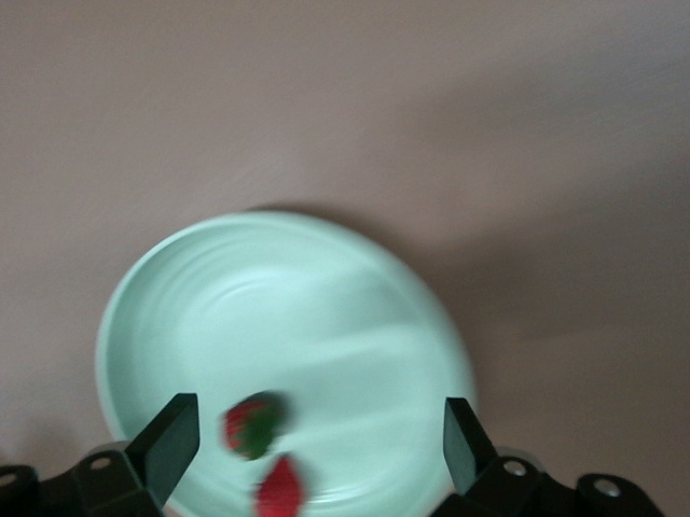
- Does the small red strawberry at x=252, y=422 surpass 0.67 inches in width? Yes or no?
= Yes.
- what depth is the plate at
Give it in inches. Roughly is fine. Number only.
= 9
- At what distance from the camera does the small red strawberry at x=252, y=422 appear (inches)? Roughly is fine. Number only.
= 9
